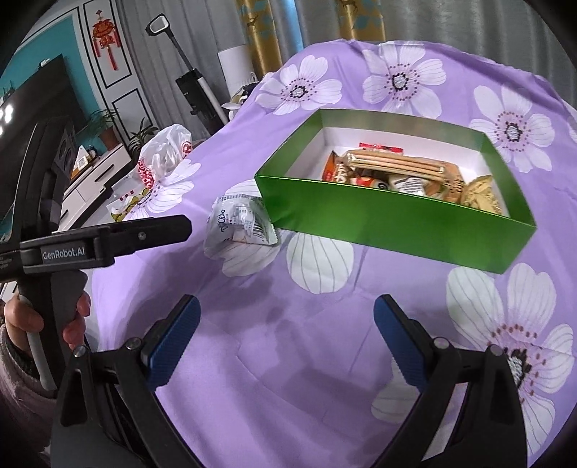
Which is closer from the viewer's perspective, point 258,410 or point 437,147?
point 258,410

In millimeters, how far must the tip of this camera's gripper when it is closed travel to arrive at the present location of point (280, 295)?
62

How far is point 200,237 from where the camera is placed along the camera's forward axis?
10.09 inches

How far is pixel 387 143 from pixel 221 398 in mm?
377

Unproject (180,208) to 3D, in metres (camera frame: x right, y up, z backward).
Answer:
(-0.168, 0.041, -0.308)

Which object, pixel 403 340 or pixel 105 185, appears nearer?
pixel 403 340

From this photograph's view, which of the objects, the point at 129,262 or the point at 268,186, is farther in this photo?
the point at 129,262

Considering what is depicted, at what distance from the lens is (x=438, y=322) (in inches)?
5.47

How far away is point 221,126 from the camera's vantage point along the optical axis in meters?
1.263

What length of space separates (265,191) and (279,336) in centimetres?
13.1

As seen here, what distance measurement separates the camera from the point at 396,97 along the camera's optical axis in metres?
0.408

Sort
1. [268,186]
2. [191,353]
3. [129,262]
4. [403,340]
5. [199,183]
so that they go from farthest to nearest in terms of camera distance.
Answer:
1. [199,183]
2. [129,262]
3. [268,186]
4. [191,353]
5. [403,340]

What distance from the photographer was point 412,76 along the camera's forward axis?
352mm

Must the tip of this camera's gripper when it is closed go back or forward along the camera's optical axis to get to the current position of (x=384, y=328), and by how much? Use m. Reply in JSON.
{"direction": "back", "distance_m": 0.033}

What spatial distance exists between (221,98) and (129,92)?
125.1cm

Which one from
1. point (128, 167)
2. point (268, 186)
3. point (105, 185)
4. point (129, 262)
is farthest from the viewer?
point (128, 167)

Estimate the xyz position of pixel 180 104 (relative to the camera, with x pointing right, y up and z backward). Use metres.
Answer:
(-0.914, 1.101, -1.454)

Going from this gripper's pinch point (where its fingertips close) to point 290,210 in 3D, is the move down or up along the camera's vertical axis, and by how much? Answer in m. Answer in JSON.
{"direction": "up", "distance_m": 0.060}

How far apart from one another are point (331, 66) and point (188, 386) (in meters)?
0.690

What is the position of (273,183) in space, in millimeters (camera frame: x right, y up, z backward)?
(-14, 47, -196)

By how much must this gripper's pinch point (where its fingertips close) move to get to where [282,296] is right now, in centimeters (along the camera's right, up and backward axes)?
(-0.8, -1.7, -5.8)

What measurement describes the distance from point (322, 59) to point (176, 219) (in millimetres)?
603

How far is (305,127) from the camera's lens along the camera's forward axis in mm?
275

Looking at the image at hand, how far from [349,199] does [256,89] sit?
23.19 inches

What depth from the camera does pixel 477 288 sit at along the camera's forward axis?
0.145 metres

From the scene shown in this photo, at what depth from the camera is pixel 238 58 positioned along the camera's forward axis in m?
0.816

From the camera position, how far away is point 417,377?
0.060 m
